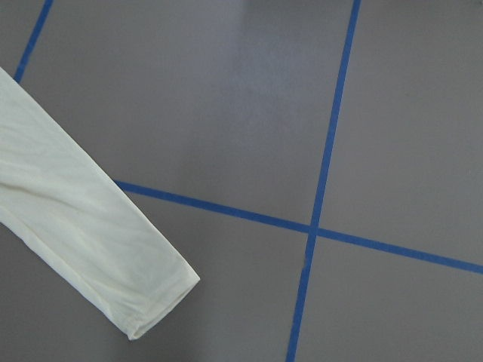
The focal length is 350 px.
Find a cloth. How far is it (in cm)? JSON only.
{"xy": [61, 204], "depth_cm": 40.8}
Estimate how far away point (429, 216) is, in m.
0.437
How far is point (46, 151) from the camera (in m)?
0.419
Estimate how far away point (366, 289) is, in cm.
41.4
